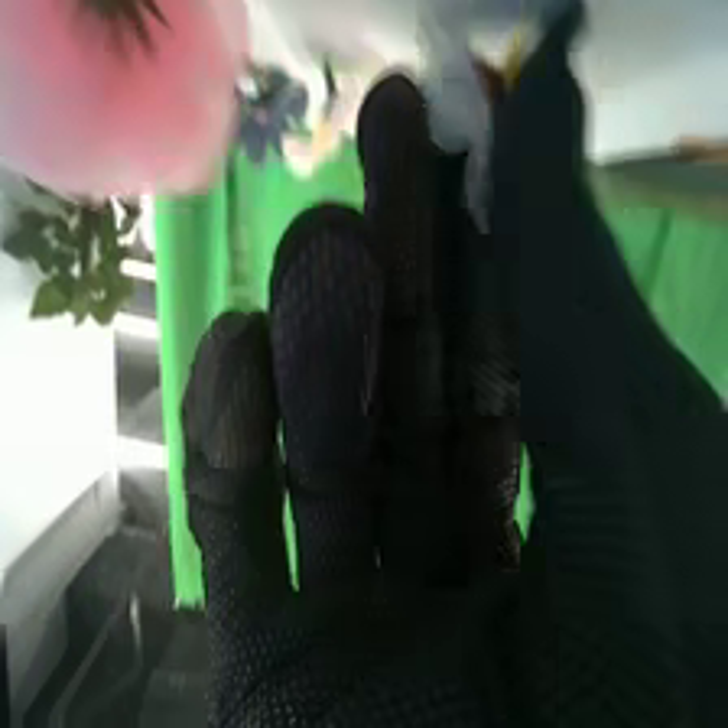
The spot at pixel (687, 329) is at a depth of 115.1 cm.
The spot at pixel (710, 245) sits 112.8 cm from the camera.
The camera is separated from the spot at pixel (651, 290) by 113.4 cm.
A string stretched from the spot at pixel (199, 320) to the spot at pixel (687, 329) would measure 155.6 cm.
